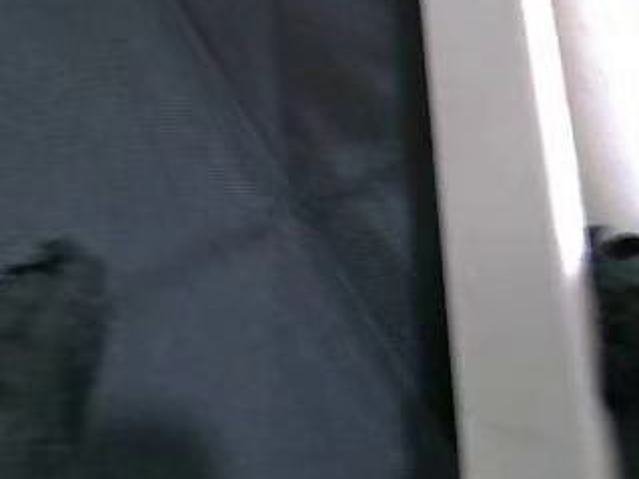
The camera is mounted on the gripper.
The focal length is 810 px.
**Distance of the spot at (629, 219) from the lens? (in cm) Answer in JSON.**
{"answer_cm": 11.7}

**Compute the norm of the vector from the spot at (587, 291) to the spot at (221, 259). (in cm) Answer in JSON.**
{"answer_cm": 6.3}

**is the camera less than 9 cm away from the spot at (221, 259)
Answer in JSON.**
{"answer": false}

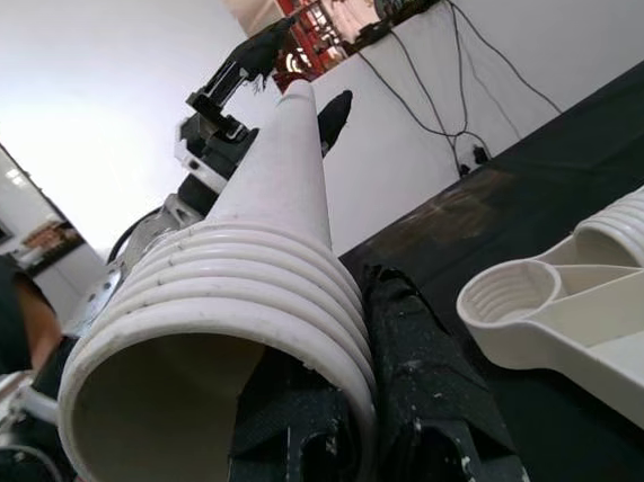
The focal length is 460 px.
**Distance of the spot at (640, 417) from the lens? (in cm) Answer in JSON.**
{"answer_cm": 19.1}

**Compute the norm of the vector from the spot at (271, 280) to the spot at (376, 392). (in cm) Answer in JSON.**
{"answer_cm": 2.2}

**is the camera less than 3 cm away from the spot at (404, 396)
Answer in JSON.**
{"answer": false}

